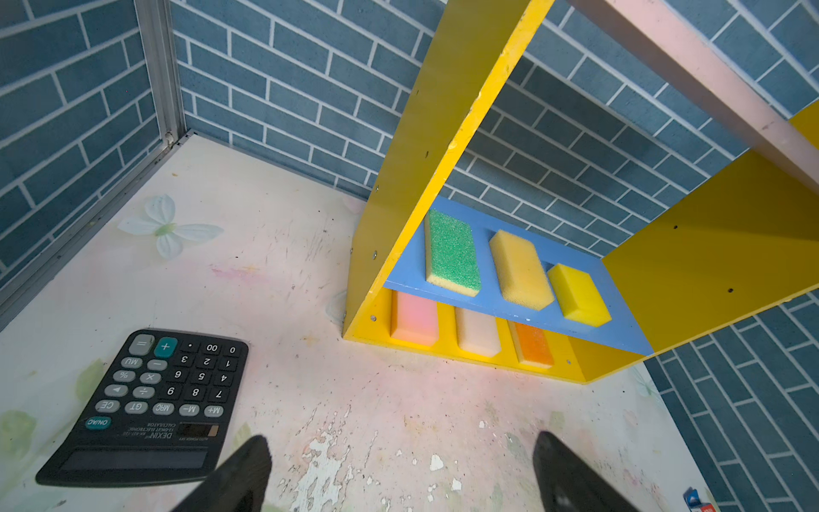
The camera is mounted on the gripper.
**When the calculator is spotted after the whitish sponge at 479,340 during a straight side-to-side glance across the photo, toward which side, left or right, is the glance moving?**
left

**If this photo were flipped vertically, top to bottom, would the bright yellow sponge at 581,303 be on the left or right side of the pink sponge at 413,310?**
right

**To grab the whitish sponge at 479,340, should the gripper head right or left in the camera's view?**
right

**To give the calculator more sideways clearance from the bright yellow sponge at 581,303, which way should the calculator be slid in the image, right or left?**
left

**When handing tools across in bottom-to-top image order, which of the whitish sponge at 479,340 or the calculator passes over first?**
the calculator

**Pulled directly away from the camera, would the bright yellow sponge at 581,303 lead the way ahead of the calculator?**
yes

